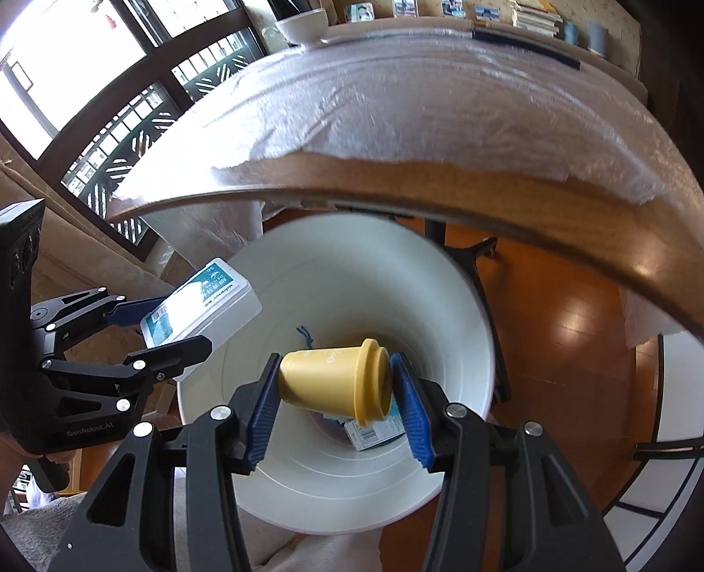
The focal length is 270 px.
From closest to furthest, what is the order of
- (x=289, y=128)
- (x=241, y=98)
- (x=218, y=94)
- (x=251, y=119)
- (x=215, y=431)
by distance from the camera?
(x=215, y=431)
(x=289, y=128)
(x=251, y=119)
(x=241, y=98)
(x=218, y=94)

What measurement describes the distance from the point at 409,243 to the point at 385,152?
0.094m

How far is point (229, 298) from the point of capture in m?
0.148

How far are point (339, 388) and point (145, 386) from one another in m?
0.090

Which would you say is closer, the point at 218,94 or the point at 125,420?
the point at 125,420

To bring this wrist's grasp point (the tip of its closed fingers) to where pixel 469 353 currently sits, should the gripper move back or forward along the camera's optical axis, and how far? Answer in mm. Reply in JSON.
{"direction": "forward", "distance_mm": 50}

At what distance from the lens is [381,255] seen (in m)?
0.238

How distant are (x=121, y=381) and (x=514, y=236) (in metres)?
0.182

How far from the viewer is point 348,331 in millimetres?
372

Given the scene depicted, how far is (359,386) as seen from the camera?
0.094m

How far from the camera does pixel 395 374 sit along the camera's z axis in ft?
0.352

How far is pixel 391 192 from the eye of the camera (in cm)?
11.3

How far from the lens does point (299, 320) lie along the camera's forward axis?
34.3 cm

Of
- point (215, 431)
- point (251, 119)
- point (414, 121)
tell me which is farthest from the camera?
point (251, 119)

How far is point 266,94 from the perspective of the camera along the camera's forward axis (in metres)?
0.222

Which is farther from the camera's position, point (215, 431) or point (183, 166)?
point (183, 166)

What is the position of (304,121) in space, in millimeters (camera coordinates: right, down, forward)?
(-26, -127, 165)

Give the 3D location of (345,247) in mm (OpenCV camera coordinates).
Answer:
(5, -47, 255)

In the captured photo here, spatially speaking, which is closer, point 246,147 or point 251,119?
point 246,147

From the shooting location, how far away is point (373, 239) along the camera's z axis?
0.231 meters

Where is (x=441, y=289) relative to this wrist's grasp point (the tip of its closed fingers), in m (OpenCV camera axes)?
(0.078, -0.043, 0.074)

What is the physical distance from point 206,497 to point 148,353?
96mm

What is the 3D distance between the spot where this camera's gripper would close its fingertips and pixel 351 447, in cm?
27.1

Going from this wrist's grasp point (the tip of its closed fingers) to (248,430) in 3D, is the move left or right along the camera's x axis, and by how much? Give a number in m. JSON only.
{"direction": "left", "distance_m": 0.029}

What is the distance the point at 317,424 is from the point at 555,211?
14.69 inches

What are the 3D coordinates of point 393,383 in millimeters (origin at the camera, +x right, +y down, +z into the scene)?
(22, 36, 110)

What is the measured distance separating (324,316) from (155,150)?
0.335 m
